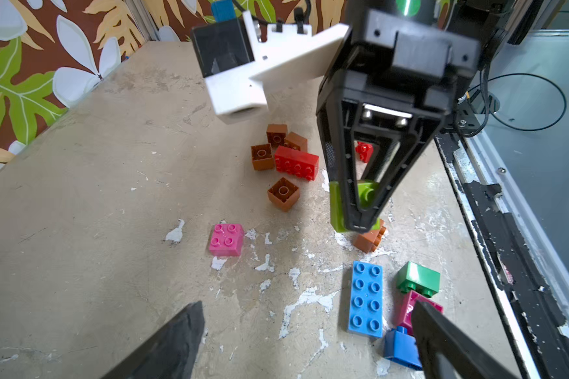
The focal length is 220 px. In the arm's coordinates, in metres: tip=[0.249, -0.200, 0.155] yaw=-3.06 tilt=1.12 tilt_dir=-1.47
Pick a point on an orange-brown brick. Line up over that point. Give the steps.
Orange-brown brick: at (367, 241)
Where the gripper would land: (316, 344)
Offset right in the image ~ 0.059 m
Offset up in the image ~ 0.088 m
Image right, in the arm's axes = (cos(yaw), sin(yaw)) = (cos(-3.06), sin(-3.06)) = (-0.997, -0.082)
Image up, in the arm's axes = (-sin(yaw), cos(yaw)) = (0.082, -0.997)
Move = offset right * image right + offset up * image up = 0.059 * (-0.997, -0.082) + 0.088 * (0.082, -0.997) = (-0.052, -0.093) m
New position = tip + move = (0.249, -0.200) + (-0.052, -0.093) = (0.197, -0.293) m
Distance to move = sqrt((-0.052)**2 + (-0.093)**2) = 0.107 m
Lined up before the move (within 0.02 m)? 0.107 >= 0.02, so no
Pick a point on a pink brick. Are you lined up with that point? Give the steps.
Pink brick: at (226, 240)
Where the gripper would land: (316, 344)
Offset right in the image ~ -0.102 m
Offset up in the image ~ 0.093 m
Image right, in the arm's axes = (cos(yaw), sin(yaw)) = (cos(-3.06), sin(-3.06)) = (-0.997, -0.082)
Image up, in the arm's axes = (-sin(yaw), cos(yaw)) = (0.082, -0.997)
Move = offset right * image right + offset up * image up = -0.102 * (-0.997, -0.082) + 0.093 * (0.082, -0.997) = (0.109, -0.084) m
New position = tip + move = (0.249, -0.200) + (0.109, -0.084) = (0.358, -0.284) m
Distance to move = sqrt(0.109**2 + (-0.084)**2) = 0.138 m
Lined up (within 0.02 m)? 0.138 >= 0.02, so no
